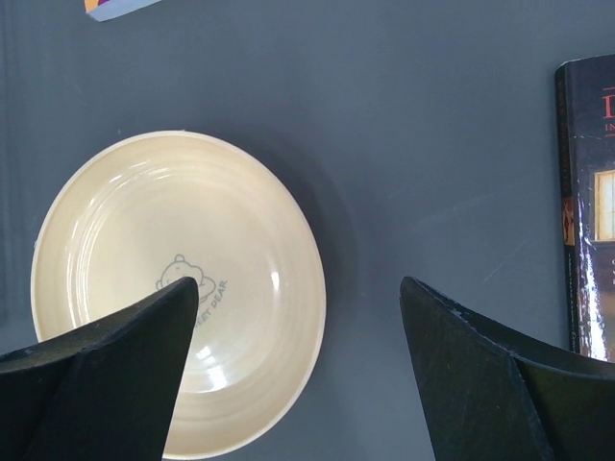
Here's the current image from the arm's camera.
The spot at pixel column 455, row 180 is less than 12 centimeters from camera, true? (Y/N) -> N
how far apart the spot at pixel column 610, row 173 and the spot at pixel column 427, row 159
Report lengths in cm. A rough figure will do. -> Best guess: 9 centimeters.
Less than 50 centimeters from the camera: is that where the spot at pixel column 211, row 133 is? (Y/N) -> Y
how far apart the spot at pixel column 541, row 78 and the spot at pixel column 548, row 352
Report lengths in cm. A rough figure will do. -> Around 19 centimeters.
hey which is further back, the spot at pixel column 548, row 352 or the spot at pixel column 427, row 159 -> The spot at pixel column 427, row 159 is the farther one.
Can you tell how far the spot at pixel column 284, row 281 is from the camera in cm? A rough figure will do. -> 23 centimeters from the camera.
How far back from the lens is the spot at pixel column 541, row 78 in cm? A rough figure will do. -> I'd estimate 21 centimeters.
